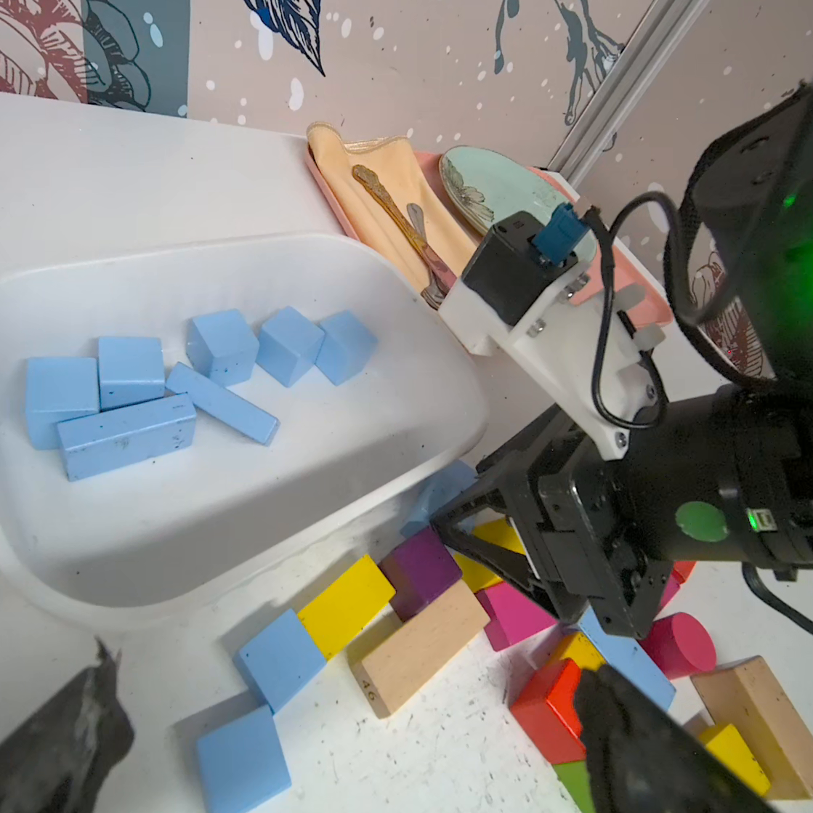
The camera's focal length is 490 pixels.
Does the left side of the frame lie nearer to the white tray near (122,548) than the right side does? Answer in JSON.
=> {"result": "yes"}
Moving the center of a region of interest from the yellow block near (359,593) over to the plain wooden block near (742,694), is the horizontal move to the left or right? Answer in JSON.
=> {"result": "right"}
